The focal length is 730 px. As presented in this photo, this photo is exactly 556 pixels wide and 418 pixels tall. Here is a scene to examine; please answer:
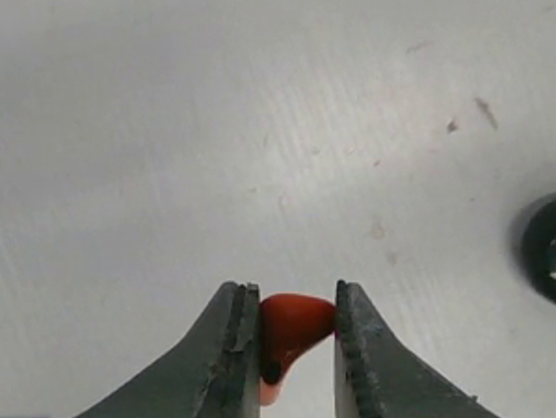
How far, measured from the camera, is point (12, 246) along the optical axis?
0.956 ft

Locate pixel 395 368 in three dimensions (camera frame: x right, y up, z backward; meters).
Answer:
(0.016, -0.021, -0.096)

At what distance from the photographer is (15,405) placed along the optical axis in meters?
0.299

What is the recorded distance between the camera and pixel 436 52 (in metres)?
0.301

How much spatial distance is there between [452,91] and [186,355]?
0.752ft

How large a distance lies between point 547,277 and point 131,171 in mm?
176

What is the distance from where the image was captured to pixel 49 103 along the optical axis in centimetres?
28.7

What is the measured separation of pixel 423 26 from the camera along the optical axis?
0.980ft

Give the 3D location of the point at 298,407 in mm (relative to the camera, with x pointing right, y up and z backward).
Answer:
(9, -85, -312)

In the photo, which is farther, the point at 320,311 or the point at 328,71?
the point at 328,71

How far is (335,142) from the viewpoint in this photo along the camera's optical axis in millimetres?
300

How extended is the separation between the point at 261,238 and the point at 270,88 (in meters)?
0.061

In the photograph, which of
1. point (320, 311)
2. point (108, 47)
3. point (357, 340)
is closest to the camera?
point (357, 340)

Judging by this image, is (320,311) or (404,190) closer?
(320,311)

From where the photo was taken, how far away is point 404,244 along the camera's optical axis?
30.8cm

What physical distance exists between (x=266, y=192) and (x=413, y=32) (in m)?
0.089

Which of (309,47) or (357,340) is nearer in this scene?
(357,340)

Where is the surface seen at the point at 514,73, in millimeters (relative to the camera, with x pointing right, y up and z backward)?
(100, 57, -305)

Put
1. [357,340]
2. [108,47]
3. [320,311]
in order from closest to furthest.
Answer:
[357,340] → [320,311] → [108,47]

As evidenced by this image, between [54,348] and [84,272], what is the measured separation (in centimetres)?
3.4

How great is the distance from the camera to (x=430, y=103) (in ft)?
0.993

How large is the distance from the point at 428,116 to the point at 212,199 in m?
0.096

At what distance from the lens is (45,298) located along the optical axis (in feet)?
0.969
